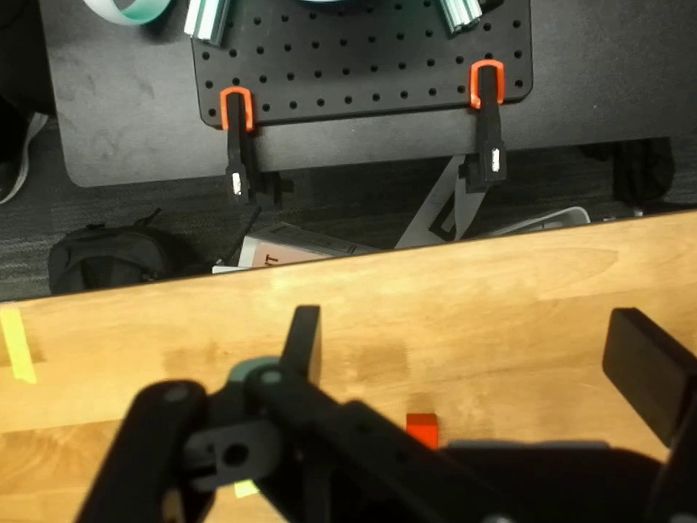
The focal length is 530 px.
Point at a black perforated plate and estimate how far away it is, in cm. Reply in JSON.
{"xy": [365, 60], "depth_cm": 50.1}
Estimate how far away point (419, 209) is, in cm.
133.4
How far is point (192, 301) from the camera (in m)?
0.58
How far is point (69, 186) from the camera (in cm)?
138.6
